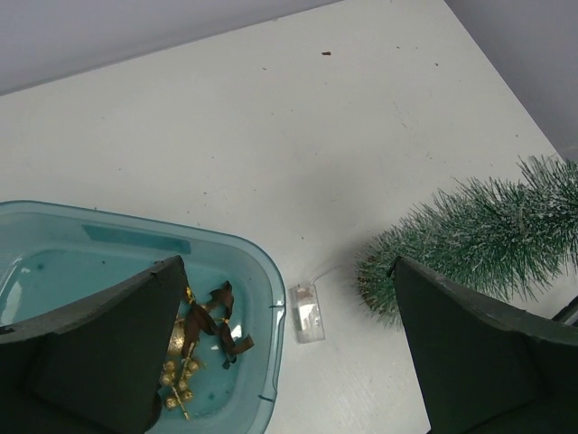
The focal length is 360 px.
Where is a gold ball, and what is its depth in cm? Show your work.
Location: (179, 341)
Opposite edges: (173, 355), (182, 321)
Size in pixels = √((182 − 173)² + (355 − 321)²) = 35 px
Real size ≈ 4.0 cm
Distance = focal length × real size ÷ size in pixels = 360 × 4.0 ÷ 35 = 41.1 cm
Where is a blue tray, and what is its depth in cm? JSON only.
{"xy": [63, 253], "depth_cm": 45.1}
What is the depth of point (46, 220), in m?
0.398
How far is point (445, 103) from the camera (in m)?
0.683
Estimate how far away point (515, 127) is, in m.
0.707
